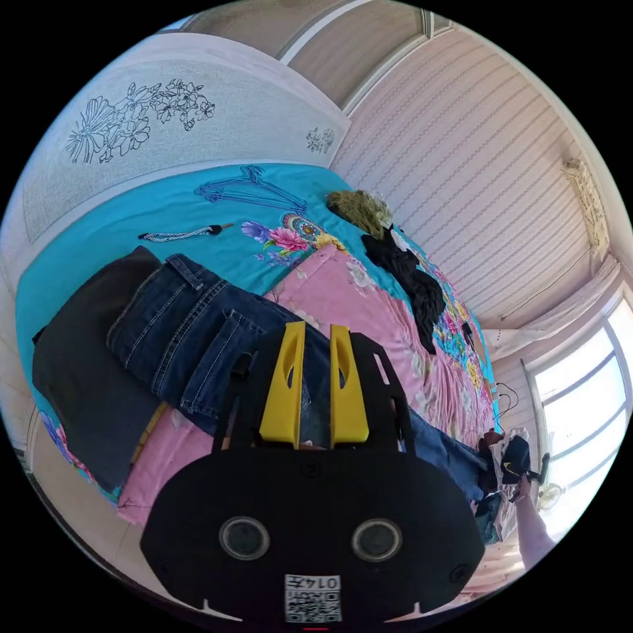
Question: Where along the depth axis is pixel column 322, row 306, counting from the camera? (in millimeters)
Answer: 563 mm

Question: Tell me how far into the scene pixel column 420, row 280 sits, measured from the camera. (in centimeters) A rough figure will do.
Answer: 109 cm

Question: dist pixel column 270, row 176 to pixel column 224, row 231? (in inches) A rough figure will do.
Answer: 24 in

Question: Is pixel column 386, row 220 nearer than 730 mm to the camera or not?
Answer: no

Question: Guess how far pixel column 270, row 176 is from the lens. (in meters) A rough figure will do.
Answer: 0.82 m

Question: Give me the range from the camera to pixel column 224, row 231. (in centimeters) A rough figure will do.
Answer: 51 cm

